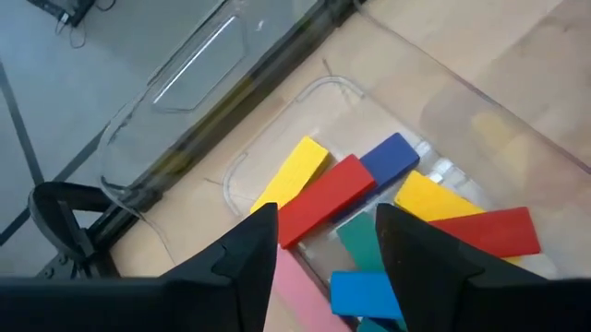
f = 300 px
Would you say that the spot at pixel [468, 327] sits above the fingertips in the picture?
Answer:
No.
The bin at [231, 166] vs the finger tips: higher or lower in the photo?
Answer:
Higher.
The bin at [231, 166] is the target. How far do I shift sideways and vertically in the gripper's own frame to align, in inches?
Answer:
Left 2.7 inches; down 1.3 inches.
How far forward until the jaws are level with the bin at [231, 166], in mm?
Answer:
Approx. 149 millimetres.
